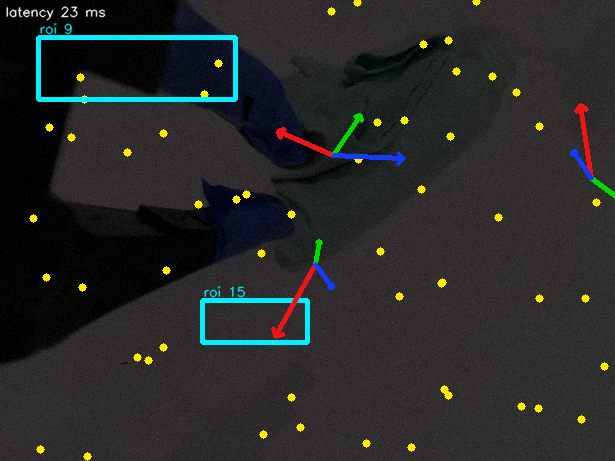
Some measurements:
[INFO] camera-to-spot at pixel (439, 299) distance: 24 cm
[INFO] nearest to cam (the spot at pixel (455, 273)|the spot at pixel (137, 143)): The spot at pixel (455, 273)
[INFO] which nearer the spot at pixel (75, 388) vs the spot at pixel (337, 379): The spot at pixel (337, 379)
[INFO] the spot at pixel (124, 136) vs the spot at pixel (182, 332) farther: The spot at pixel (124, 136)
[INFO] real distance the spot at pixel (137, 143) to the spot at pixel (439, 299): 29 cm
